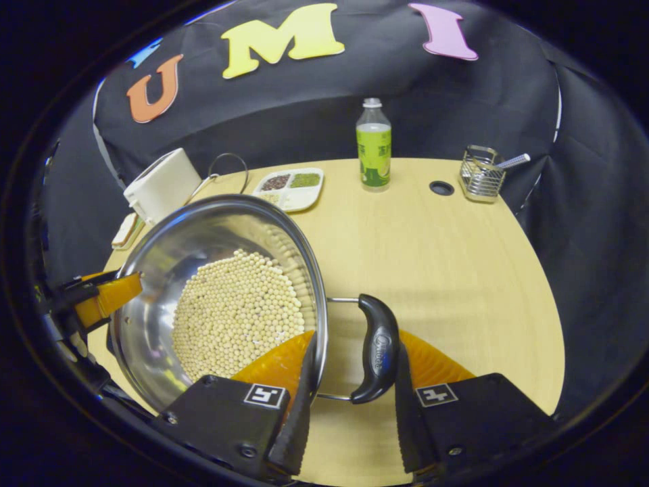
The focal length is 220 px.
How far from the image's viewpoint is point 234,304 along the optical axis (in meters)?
0.213

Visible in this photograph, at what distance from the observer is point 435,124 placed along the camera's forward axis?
50.2 cm

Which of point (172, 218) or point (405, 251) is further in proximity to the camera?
point (405, 251)

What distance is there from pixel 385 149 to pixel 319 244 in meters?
0.232

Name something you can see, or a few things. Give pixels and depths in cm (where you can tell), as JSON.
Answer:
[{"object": "wooden desk", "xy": [455, 270], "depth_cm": 27.9}, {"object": "wire holder", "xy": [481, 175]}, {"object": "green bottle", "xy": [374, 144], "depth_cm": 34.5}]

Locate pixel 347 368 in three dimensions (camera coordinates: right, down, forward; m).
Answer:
(0.023, 0.170, 0.220)

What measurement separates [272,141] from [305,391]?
0.704 meters

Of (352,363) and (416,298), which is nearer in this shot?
(352,363)

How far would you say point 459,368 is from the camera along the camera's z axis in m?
0.071

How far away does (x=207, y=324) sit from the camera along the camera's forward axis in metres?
0.203

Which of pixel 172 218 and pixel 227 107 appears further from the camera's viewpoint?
pixel 227 107

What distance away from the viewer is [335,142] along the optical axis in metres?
0.600

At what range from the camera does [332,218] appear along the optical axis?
403 millimetres

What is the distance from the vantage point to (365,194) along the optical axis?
1.435ft

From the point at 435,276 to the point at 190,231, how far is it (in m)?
0.335

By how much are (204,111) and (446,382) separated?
830 millimetres

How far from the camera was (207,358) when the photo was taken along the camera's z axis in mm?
175

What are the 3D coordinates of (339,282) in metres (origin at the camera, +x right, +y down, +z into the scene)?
(0.021, 0.064, 0.309)
